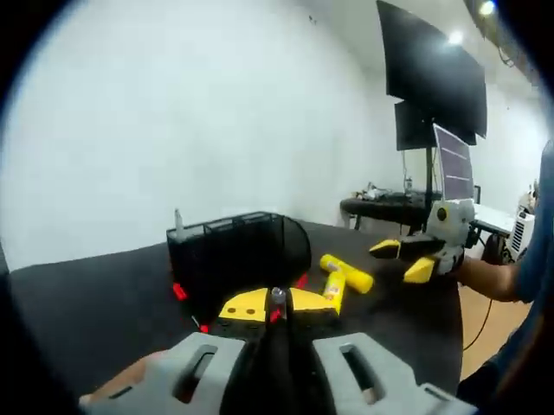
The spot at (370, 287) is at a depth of 0.255 meters.
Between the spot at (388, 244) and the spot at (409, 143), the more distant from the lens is the spot at (409, 143).
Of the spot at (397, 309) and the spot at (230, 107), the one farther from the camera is the spot at (230, 107).
